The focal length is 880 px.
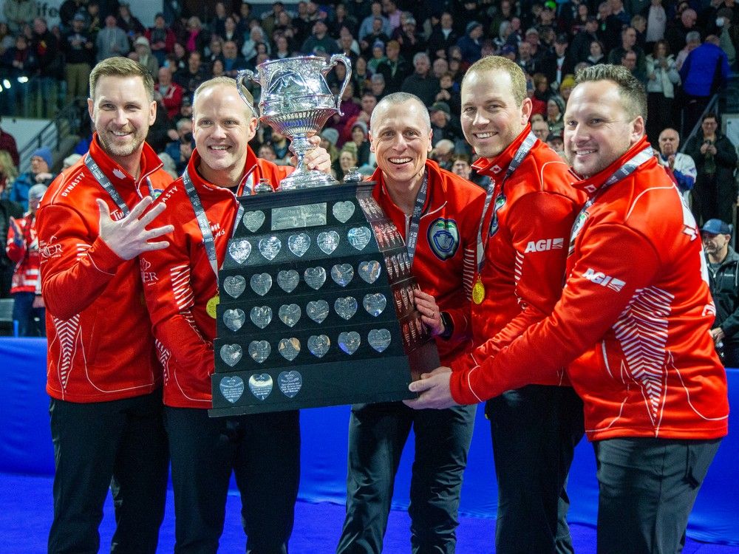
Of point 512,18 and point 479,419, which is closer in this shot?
point 479,419

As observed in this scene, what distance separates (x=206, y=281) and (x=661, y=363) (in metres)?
1.58

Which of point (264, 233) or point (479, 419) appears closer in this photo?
point (264, 233)

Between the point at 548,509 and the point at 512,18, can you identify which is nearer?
the point at 548,509

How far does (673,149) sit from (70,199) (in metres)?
6.99

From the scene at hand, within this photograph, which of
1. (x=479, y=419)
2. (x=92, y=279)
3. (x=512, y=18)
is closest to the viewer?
(x=92, y=279)

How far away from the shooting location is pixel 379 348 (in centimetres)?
286

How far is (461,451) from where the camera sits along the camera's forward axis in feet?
11.3

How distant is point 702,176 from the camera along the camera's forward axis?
9.13 meters

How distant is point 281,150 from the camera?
1079 cm

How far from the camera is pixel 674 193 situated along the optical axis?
2607 millimetres

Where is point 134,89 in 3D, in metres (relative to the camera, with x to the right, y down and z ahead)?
(-0.90, -0.72, 3.37)

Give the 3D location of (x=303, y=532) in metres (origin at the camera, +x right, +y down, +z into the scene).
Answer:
(-0.36, 1.39, 4.78)

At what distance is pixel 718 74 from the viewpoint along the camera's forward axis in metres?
10.7

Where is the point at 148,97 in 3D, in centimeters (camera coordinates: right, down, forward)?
(-87, -70, 344)

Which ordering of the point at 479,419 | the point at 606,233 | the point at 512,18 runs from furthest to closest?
1. the point at 512,18
2. the point at 479,419
3. the point at 606,233

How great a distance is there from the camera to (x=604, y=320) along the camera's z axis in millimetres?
2576

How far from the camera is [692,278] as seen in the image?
258cm

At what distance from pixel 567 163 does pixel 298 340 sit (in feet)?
4.35

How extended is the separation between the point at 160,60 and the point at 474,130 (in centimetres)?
1259

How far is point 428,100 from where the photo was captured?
11.5 metres

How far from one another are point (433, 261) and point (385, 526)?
1.03 m

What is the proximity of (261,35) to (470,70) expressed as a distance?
36.7 ft
